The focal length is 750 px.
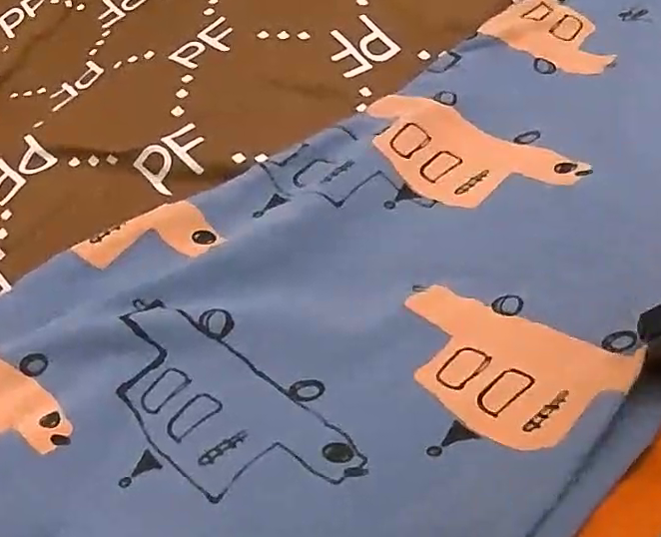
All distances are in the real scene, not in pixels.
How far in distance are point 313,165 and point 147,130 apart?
7.7cm

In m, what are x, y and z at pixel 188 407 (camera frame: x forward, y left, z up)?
(0.218, 0.043, -0.041)

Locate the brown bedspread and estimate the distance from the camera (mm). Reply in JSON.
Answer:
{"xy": [35, 57], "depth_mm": 389}

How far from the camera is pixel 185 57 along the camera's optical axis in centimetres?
33.6

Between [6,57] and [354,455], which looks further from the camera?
[6,57]

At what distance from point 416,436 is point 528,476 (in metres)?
0.033

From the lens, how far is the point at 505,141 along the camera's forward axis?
0.942 ft

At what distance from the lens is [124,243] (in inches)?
10.51

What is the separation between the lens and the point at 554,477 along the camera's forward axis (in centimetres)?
17.2

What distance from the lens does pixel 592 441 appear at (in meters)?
0.178

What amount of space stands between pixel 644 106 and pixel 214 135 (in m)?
0.178

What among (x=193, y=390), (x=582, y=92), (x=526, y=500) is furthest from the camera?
(x=582, y=92)

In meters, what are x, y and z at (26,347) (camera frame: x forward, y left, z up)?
(0.242, 0.106, -0.023)

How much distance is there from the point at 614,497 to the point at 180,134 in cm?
22.6

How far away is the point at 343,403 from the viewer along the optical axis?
209 mm

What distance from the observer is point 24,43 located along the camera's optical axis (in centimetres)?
39.7

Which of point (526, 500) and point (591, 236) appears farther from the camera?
point (591, 236)

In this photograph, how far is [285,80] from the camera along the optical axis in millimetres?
322
